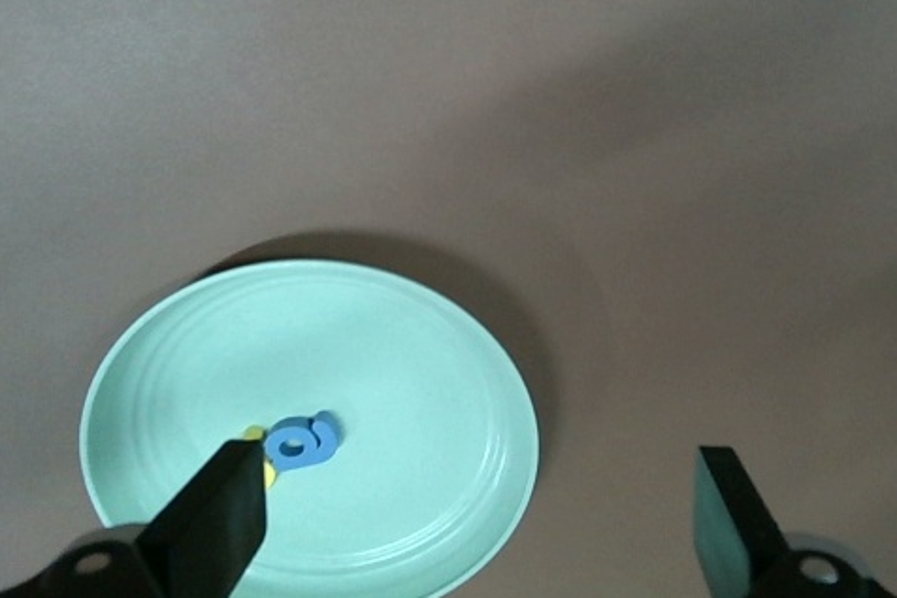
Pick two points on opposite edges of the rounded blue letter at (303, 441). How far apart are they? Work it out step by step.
Actual size ≈ 2.4 cm
Opposite edges: (299, 417), (308, 466)
Size in pixels = sqrt((308 - 299)^2 + (466 - 417)^2) = 50 px
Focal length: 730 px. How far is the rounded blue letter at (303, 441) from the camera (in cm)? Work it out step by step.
Distance = focal length * actual size / size in pixels = 730 * 2.4 / 50 = 35.0 cm
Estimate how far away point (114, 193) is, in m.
0.302
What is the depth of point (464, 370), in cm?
34.0
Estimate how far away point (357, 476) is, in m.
0.356
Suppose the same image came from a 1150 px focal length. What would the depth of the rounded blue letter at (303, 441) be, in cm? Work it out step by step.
Distance = focal length * actual size / size in pixels = 1150 * 2.4 / 50 = 55.2 cm
